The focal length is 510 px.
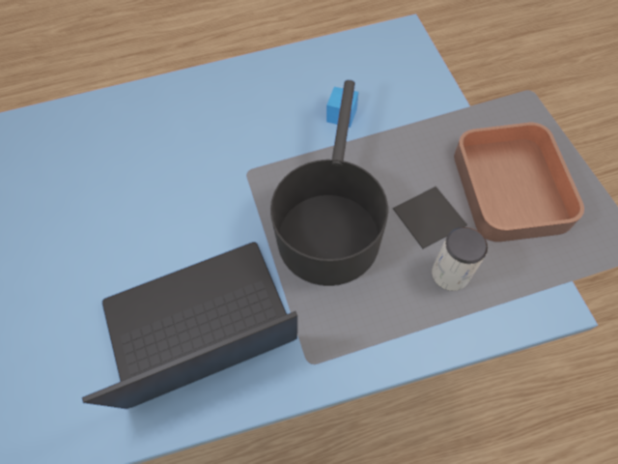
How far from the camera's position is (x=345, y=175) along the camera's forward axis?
941mm

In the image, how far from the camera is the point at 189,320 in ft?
2.90

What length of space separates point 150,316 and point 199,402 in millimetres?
175

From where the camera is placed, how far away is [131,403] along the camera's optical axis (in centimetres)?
78.9

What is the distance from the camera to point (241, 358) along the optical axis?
81.8 cm

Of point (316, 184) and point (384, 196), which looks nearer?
point (384, 196)

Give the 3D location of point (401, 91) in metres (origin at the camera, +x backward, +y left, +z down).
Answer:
(-1.135, -0.203, -0.311)

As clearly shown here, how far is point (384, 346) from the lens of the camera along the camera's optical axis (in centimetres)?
86.8

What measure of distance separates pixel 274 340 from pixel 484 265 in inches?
16.14

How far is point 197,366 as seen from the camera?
73.6 centimetres

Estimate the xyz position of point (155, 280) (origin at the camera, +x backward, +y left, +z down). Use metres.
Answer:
(-0.921, 0.279, 0.089)

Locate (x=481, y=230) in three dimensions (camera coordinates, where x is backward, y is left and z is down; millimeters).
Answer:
(-953, -318, -3)

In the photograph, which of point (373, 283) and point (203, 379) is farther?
point (373, 283)

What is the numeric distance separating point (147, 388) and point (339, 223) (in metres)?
0.45

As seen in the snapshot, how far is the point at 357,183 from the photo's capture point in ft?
3.09

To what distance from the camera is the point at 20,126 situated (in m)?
1.12

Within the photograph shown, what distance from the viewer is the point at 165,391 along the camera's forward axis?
0.82m

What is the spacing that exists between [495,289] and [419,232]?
16.7 centimetres

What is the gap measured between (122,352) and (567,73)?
2.01 metres

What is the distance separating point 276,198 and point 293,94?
1.139 feet
